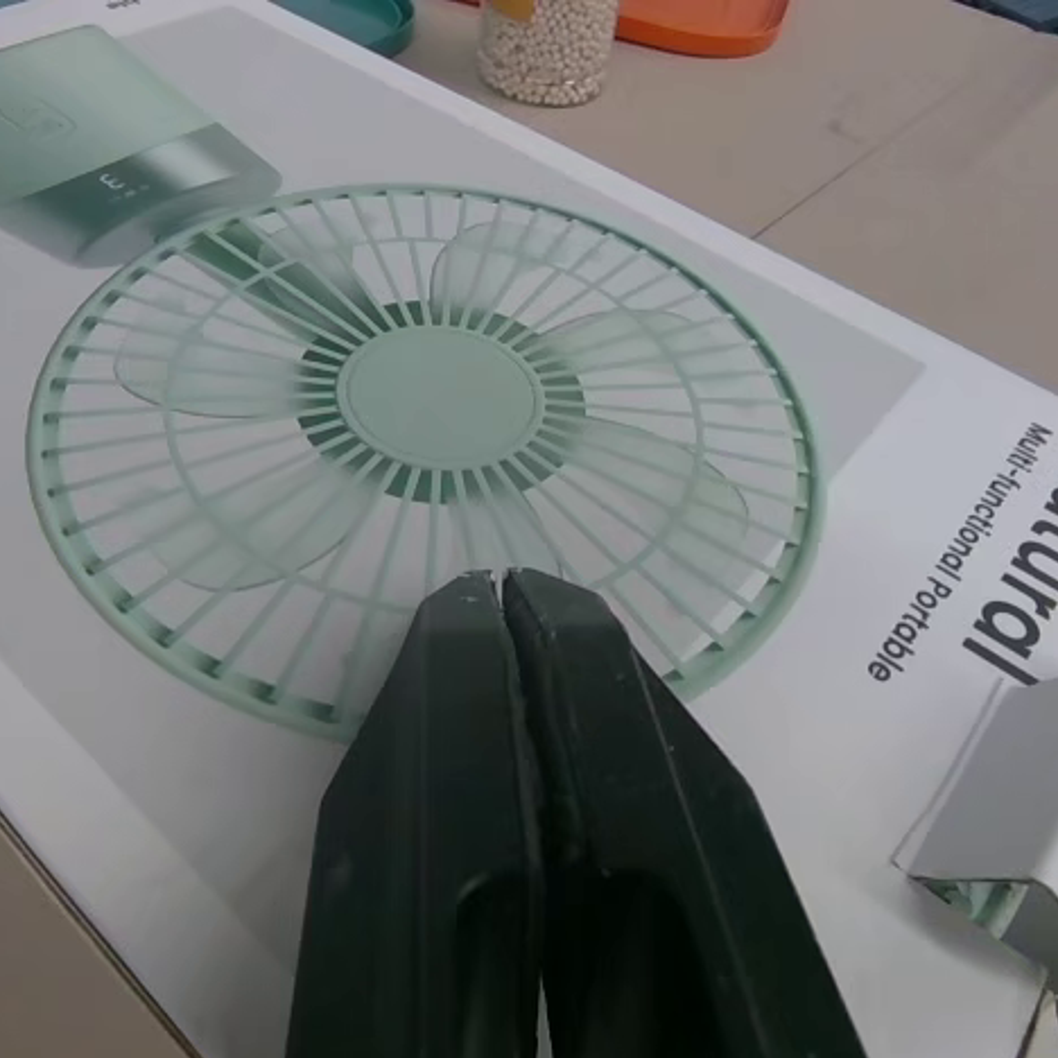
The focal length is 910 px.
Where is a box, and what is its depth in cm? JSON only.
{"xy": [172, 333], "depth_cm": 13.4}
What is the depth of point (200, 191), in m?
0.158
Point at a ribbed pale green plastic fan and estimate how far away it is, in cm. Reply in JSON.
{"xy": [337, 401], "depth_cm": 12.9}
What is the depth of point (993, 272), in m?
0.330
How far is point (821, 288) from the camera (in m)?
0.156
